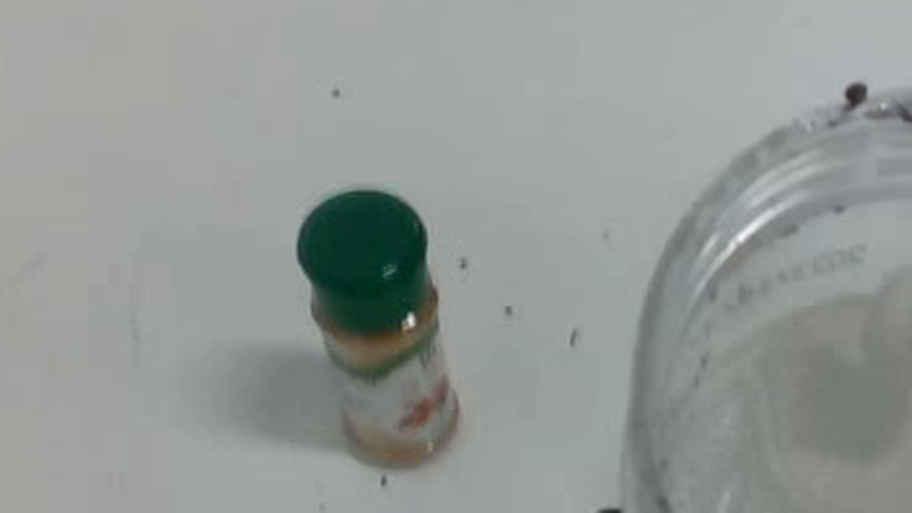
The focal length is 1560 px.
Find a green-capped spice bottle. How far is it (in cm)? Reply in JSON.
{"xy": [364, 234], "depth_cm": 43.6}
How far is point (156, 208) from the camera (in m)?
0.570
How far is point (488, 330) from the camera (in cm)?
54.1
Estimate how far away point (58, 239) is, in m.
0.562
